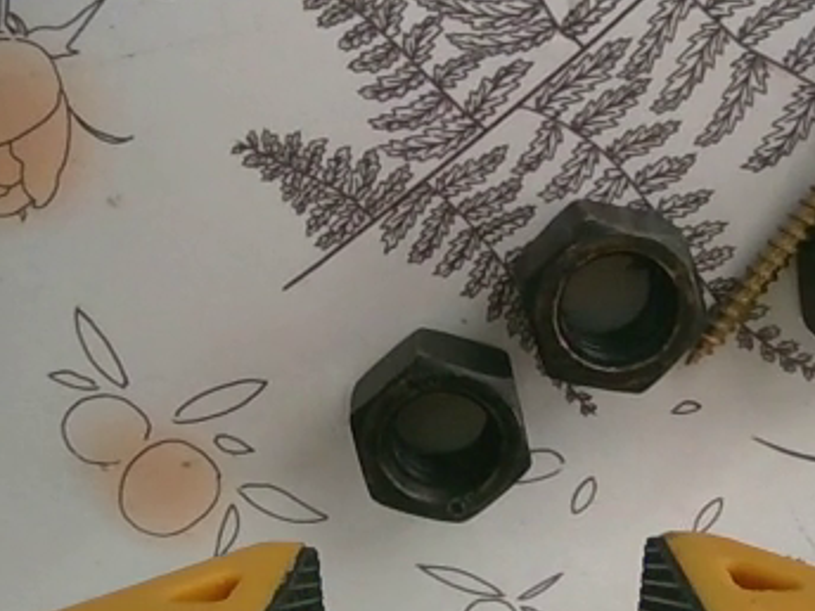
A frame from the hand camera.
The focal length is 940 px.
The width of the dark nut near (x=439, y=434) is 1.7 centimeters.
